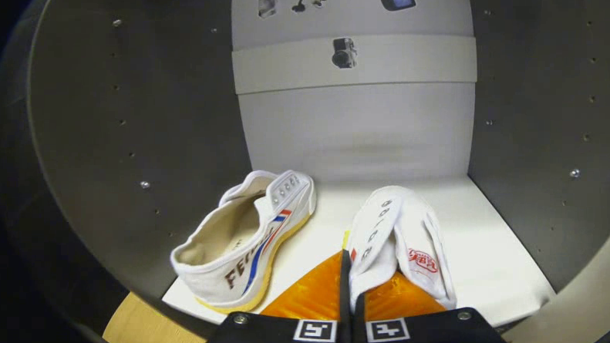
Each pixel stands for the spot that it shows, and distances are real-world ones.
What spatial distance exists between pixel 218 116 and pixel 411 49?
263 mm

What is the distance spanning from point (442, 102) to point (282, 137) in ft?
0.750

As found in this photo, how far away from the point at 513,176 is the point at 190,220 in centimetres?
34.0

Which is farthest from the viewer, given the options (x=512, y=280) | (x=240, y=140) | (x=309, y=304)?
(x=240, y=140)

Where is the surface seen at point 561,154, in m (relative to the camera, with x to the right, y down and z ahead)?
(0.189, -0.008, 0.115)

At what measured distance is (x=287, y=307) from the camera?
90 millimetres

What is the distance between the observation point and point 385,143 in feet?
1.080

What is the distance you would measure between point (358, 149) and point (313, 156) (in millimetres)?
66

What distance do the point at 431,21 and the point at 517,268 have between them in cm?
33.9

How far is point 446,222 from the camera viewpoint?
0.782ft

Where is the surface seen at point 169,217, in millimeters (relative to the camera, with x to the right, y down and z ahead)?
(-132, 53, 216)

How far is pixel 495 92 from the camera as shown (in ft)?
0.686

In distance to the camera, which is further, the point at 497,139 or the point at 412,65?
the point at 412,65

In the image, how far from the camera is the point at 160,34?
18.0 cm

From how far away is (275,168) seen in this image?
0.392 m

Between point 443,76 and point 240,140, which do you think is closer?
point 443,76

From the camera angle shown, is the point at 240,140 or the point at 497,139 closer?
the point at 497,139

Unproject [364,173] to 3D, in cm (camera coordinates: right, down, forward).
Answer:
(8.5, 0.5, 35.9)

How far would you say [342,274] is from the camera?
0.117m

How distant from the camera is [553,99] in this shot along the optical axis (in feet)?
0.375

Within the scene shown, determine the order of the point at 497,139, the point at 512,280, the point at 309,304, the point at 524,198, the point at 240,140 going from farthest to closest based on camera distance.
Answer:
the point at 240,140, the point at 497,139, the point at 524,198, the point at 512,280, the point at 309,304

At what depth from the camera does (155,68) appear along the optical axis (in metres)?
0.188

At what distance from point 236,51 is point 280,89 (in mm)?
94
